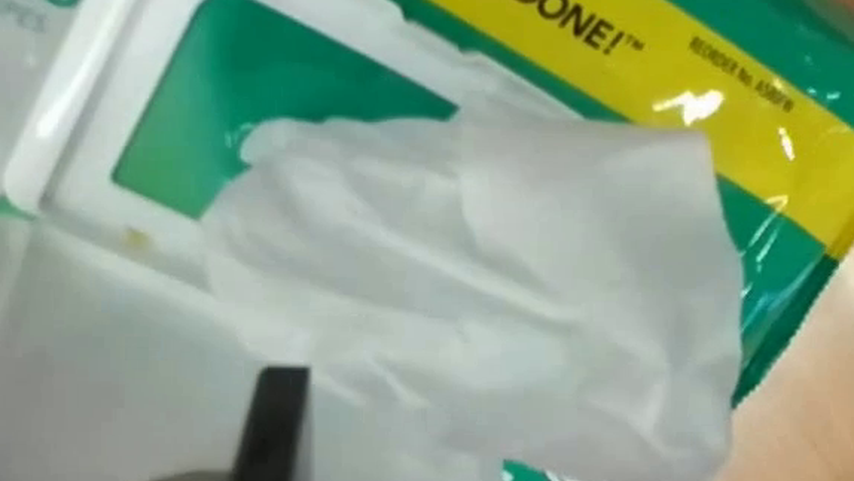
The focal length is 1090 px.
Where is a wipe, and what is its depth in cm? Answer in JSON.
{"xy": [487, 261], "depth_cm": 17.4}
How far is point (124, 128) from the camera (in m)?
0.19
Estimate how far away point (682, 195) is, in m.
0.17
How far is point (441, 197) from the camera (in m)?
0.17
